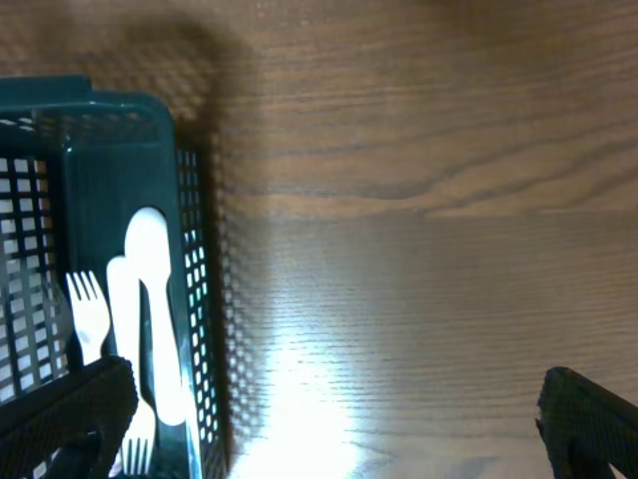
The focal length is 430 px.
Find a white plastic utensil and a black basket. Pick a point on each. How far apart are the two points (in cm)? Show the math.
White plastic utensil: at (146, 237), depth ≈ 29.9 cm
Black basket: at (59, 155), depth ≈ 29.5 cm
Offset across the image ≈ 8.2 cm
Depth offset = 29.9 − 29.5 = 0.4 cm
Total distance = √(offset across the image² + depth offset²) = √(8.2² + 0.4²) = 8.2 cm
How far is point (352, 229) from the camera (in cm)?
30.4
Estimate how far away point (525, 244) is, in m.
0.30
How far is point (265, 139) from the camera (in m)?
0.30
